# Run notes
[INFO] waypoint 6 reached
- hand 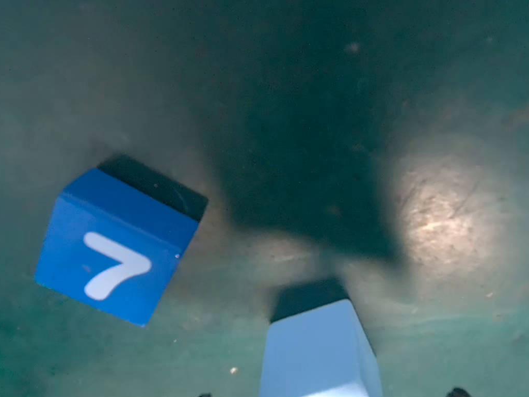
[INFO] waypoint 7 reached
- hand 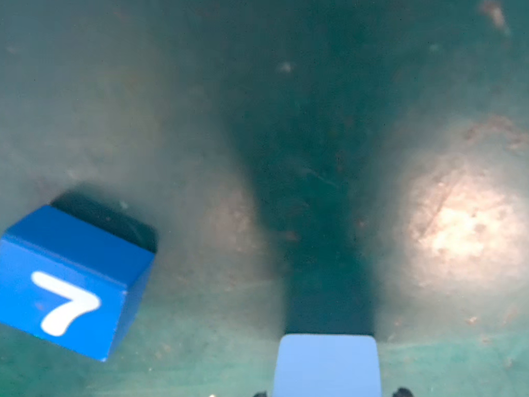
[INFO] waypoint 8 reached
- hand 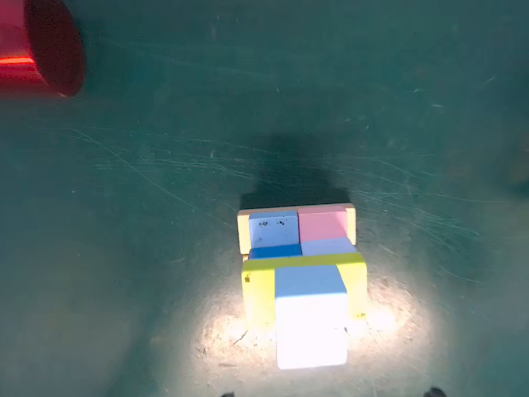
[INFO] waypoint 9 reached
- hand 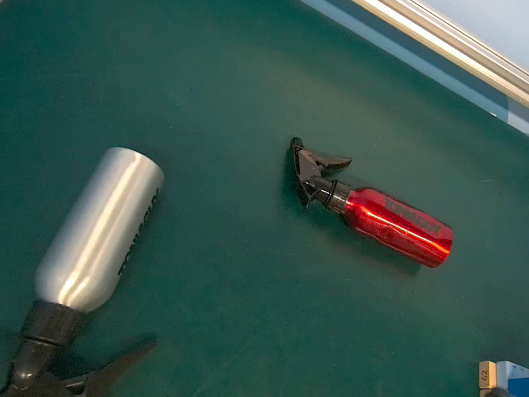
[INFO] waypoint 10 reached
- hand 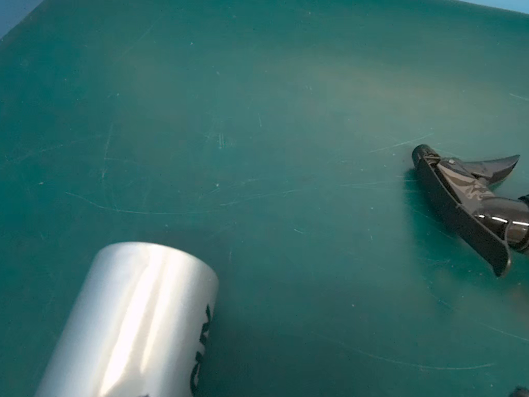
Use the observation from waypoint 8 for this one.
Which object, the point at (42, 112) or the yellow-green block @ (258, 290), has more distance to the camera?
It would be the point at (42, 112).

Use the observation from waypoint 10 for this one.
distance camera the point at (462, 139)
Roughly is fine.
It's about 220 mm away.

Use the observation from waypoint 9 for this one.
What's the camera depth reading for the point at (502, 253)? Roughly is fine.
The camera is 393 mm from the point at (502, 253).

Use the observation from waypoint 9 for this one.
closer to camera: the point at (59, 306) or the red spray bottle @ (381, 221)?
Pretty sure it's the point at (59, 306).

